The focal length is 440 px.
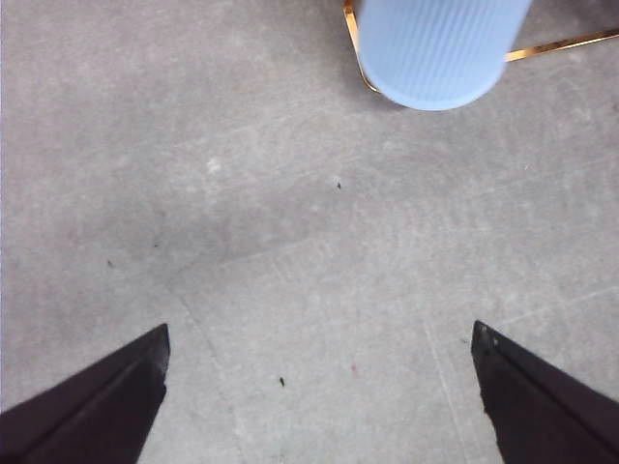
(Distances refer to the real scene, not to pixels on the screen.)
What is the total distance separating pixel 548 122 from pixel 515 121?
2.2 centimetres

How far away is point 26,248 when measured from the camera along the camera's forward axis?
0.27 meters

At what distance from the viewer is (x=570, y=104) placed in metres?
0.30

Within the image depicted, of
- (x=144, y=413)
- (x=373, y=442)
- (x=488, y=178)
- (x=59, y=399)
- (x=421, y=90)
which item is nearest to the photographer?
(x=59, y=399)

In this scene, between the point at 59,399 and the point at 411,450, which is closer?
the point at 59,399

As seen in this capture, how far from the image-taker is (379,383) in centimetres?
26.6

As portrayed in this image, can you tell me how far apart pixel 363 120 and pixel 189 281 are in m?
0.15

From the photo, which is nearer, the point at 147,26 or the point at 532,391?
the point at 532,391

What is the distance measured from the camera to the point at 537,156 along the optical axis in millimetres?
291

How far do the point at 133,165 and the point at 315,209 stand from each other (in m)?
0.12

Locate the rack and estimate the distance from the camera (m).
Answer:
(562, 43), 0.303 m

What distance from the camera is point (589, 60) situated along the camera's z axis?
0.991ft

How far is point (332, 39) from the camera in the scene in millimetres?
296

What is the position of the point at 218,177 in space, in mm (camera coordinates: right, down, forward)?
(-66, -34, 278)

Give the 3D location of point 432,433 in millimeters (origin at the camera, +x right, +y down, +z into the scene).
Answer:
(66, 120, 263)

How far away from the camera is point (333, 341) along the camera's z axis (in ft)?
0.88

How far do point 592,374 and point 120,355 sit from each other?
27.8 centimetres

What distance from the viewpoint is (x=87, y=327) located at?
26.1 centimetres
